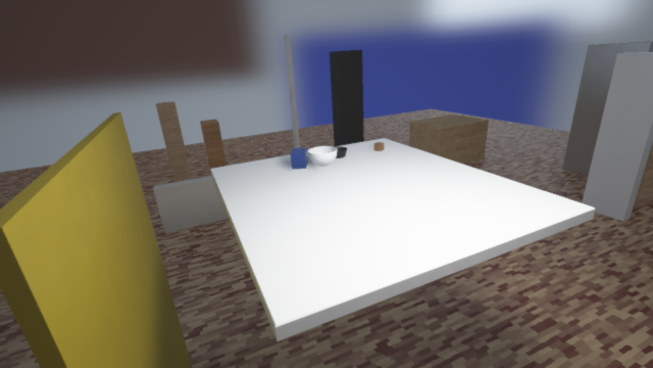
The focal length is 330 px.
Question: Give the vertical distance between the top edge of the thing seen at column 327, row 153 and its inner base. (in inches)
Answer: 2 in

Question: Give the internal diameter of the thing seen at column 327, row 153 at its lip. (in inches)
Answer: 4 in

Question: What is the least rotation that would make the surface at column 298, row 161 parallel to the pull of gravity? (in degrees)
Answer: 0 degrees

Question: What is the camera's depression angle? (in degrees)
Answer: 21 degrees

